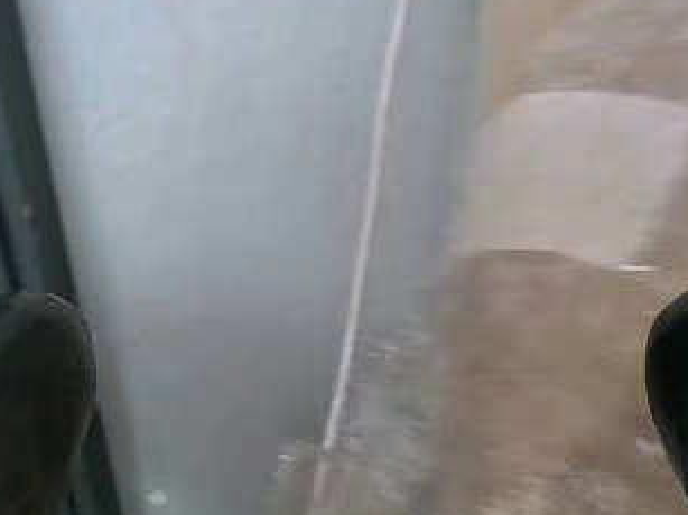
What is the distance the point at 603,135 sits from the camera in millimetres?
150

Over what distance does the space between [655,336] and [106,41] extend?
2.076ft

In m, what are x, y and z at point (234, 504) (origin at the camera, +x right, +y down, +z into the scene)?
(-0.108, 0.243, 0.887)

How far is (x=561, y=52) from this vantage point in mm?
171

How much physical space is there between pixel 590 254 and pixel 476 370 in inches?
0.95

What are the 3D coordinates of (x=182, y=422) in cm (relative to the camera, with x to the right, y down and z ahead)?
(-15.2, 15.5, 85.0)

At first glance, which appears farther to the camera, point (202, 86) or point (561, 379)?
point (202, 86)

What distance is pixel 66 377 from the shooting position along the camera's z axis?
0.095m

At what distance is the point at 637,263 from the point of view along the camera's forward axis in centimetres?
13.3

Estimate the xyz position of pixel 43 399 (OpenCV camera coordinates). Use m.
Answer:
(-0.029, 0.014, 0.087)

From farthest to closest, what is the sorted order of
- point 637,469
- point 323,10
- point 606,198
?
point 323,10 → point 606,198 → point 637,469

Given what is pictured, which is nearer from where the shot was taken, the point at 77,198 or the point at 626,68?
the point at 626,68

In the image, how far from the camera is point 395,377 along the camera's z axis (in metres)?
0.161

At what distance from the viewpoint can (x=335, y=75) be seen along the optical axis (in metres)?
0.668

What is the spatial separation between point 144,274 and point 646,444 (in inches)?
27.36

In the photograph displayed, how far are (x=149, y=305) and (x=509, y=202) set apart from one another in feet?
2.225

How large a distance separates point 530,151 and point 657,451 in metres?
0.058

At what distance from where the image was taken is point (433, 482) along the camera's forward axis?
136 mm

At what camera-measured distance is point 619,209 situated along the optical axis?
14.0 centimetres

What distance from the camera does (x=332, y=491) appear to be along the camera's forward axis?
163mm

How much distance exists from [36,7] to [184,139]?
14.3 cm

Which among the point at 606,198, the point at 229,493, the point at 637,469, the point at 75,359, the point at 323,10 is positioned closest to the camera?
the point at 75,359
